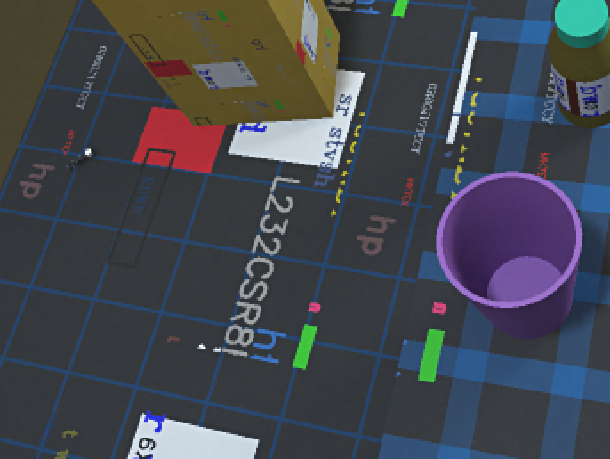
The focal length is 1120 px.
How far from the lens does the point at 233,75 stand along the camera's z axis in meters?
0.71

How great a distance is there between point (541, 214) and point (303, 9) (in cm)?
20.0

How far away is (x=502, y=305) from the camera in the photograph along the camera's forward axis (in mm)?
575

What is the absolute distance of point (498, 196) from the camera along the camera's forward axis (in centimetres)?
61.8

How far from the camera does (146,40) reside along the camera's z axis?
26.86 inches

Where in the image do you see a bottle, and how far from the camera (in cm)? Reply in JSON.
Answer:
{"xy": [587, 61], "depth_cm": 63.3}

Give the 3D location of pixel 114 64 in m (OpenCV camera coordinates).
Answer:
(-0.140, -0.121, 0.828)

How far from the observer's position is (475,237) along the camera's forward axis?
0.64 meters

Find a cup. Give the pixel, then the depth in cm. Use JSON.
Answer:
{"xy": [513, 251], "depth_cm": 67.1}

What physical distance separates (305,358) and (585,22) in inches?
10.40

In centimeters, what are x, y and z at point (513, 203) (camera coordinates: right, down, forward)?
(11.7, -1.4, 62.5)

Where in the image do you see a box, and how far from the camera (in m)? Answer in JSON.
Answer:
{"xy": [217, 6], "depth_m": 0.640}

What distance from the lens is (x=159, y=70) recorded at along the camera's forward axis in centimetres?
71.6

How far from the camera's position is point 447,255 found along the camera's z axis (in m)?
0.60

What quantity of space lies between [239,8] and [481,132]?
18.5cm

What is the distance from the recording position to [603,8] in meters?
0.62
